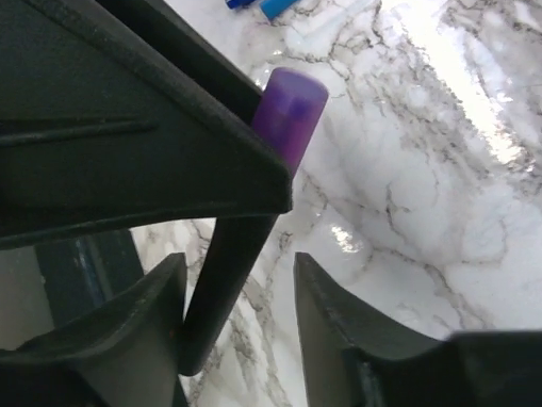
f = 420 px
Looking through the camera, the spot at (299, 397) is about 25.9 centimetres away.
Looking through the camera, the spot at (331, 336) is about 7.9 centimetres away.
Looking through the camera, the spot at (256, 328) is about 27.7 centimetres away.
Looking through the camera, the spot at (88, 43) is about 7.9 centimetres away.
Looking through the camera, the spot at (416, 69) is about 24.0 centimetres away.
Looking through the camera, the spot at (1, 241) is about 9.1 centimetres away.
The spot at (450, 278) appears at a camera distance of 22.4 centimetres.
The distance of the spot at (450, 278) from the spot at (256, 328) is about 12.6 centimetres.
